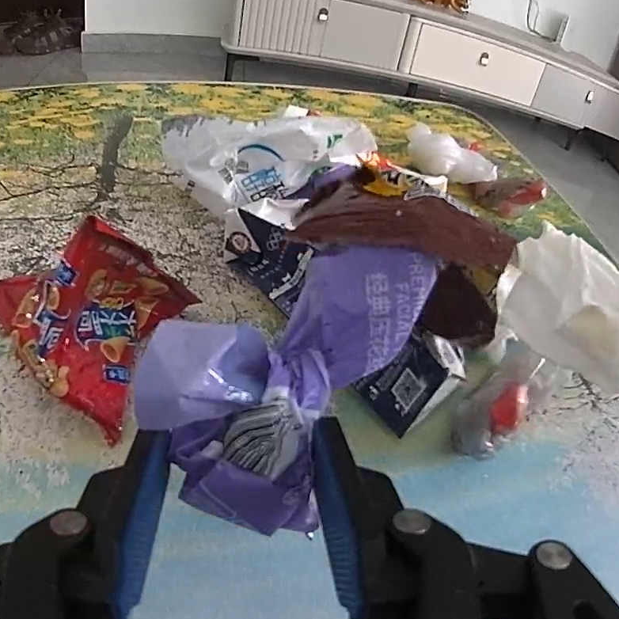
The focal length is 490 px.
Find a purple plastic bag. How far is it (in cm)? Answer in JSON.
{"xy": [248, 379], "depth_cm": 11.6}
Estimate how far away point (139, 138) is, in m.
0.348
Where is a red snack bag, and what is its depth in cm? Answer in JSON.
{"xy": [82, 324], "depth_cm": 18.4}
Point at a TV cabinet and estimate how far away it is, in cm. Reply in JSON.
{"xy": [406, 38], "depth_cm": 147.1}
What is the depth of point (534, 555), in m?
0.063
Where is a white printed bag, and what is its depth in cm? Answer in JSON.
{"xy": [264, 158], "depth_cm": 24.2}
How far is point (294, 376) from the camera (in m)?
0.124
